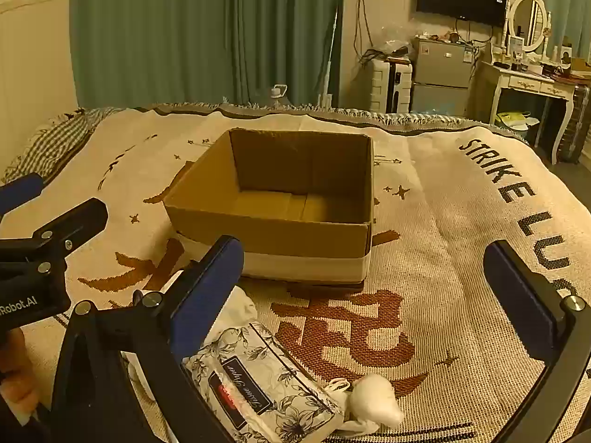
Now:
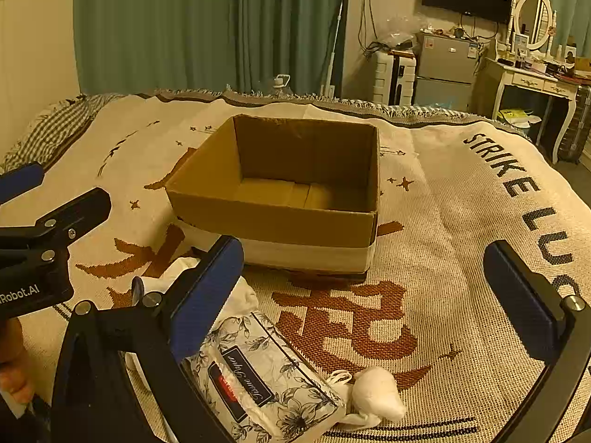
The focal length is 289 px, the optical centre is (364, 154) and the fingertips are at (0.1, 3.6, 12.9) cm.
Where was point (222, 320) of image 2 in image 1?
[222, 331]
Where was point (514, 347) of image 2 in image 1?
[511, 353]
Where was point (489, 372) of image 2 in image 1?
[485, 377]
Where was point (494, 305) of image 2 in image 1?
[490, 311]
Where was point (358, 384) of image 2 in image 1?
[356, 392]
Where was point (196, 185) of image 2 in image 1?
[194, 199]
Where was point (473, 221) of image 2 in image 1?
[469, 228]
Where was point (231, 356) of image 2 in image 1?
[230, 366]
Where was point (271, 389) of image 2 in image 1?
[270, 398]
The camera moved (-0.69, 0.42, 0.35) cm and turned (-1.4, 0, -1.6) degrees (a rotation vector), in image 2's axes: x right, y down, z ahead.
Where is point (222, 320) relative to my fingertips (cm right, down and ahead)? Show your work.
In image 1: (222, 331)
Lens distortion: too large to triangulate
Depth: about 17.6 cm
Right of the camera: about -10.9 cm
Down from the camera: about 12.8 cm
Offset = (right, down, depth) - fingertips = (-10.9, 12.8, 17.6) - (0.1, 3.6, 12.9) = (-11.0, 9.2, 4.7) cm
Between the fingers? no
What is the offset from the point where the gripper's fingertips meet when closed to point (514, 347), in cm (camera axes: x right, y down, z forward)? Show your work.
In image 1: (511, 353)
Lens distortion: too large to triangulate
Depth: about 17.2 cm
Right of the camera: about 12.3 cm
Down from the camera: about 15.7 cm
Offset = (right, down, depth) - fingertips = (12.3, 15.7, 17.2) - (0.1, 3.6, 12.9) = (12.2, 12.1, 4.3) cm
Between the fingers? no
